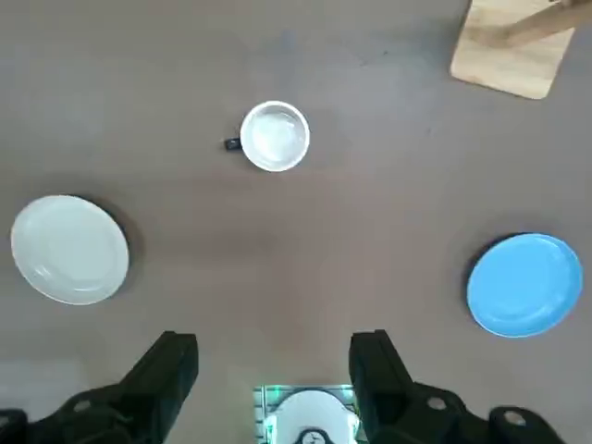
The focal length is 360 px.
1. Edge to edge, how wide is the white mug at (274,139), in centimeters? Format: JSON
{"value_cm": 10}
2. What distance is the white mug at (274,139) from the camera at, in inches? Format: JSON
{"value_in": 22}
